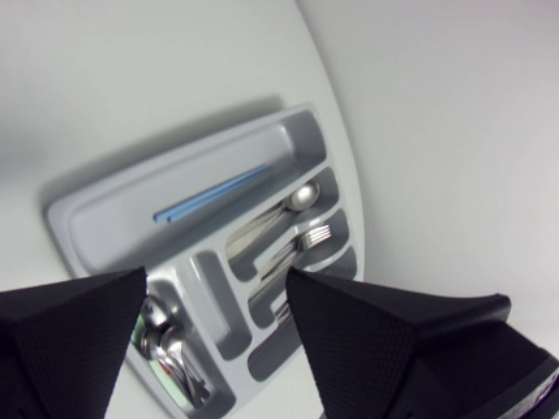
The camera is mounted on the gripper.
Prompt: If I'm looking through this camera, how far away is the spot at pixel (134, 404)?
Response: 22.4cm

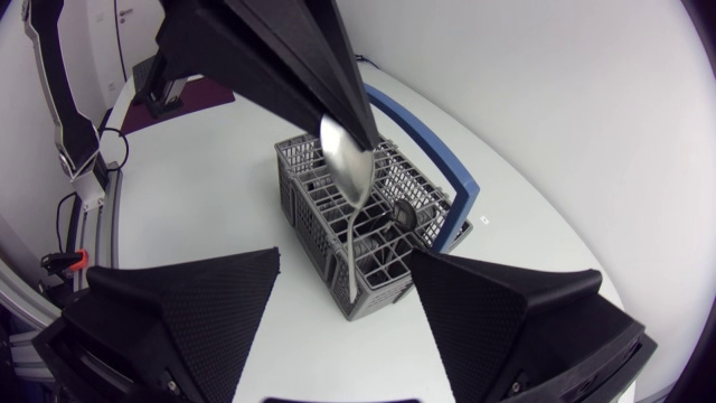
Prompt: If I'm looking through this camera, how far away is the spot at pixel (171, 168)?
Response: 41.1cm

